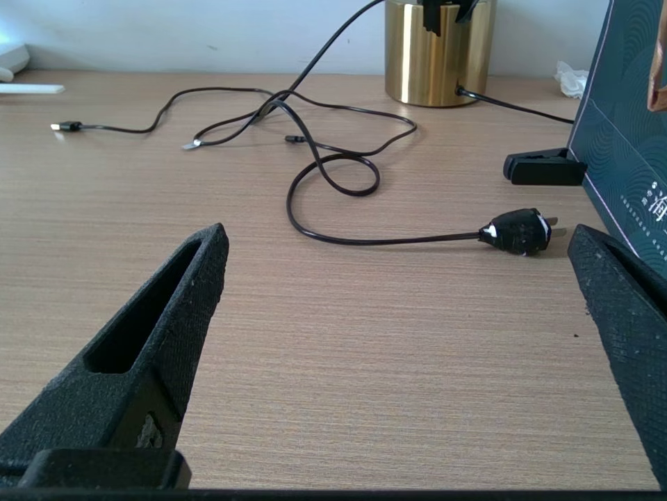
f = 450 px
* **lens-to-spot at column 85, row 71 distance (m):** 0.629
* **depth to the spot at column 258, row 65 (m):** 0.596
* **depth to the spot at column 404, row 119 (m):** 0.466
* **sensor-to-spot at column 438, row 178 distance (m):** 0.375
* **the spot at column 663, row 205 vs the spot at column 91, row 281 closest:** spot at column 663, row 205
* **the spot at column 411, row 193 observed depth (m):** 0.360
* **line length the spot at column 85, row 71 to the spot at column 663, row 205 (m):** 0.686
